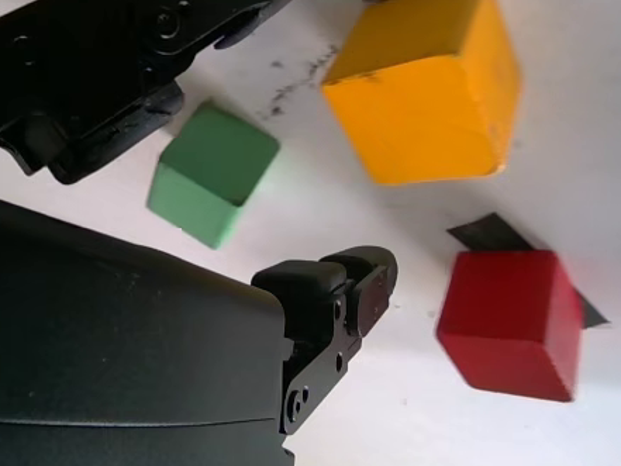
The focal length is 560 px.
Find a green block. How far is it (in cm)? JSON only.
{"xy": [214, 173], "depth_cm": 26.1}
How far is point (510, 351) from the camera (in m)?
0.229
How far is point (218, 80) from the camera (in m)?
0.271
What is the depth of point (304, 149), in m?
0.276
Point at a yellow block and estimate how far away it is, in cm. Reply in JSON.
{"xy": [424, 79], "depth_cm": 16.2}
